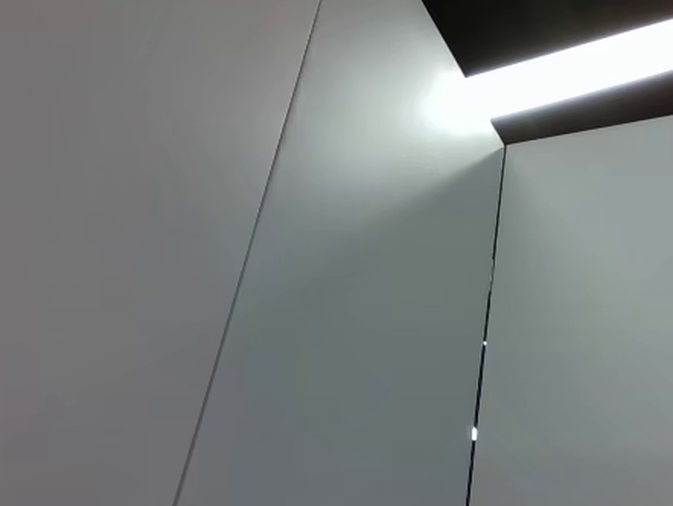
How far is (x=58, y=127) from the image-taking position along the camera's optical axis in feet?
1.83

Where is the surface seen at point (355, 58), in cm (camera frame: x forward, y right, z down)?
(91.9, 1.9, -19.1)

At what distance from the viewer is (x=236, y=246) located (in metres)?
0.70

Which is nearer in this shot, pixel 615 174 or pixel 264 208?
pixel 264 208

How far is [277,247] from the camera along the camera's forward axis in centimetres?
74.9

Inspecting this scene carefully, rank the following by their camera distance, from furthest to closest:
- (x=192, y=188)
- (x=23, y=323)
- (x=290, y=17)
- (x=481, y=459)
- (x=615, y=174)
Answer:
(x=615, y=174), (x=481, y=459), (x=290, y=17), (x=192, y=188), (x=23, y=323)

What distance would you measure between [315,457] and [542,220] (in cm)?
57.2

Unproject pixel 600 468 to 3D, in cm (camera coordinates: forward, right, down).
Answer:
(94.9, 27.4, 22.4)

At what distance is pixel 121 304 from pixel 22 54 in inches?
6.15

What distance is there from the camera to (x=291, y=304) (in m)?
0.75

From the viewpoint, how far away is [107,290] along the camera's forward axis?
574mm

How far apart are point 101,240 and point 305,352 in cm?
23.9

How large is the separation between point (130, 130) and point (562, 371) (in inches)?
24.64

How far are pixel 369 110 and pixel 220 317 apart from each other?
344 mm

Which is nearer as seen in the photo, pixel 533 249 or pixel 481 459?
pixel 481 459

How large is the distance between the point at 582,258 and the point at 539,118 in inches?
98.95

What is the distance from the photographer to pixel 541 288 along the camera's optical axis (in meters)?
1.14

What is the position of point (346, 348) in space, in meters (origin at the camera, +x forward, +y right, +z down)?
(0.827, 0.009, 0.085)

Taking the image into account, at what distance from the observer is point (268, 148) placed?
0.75 metres

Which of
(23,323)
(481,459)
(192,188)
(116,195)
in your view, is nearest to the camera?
(23,323)

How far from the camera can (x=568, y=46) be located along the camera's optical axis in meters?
3.15

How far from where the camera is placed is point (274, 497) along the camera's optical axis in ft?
2.29
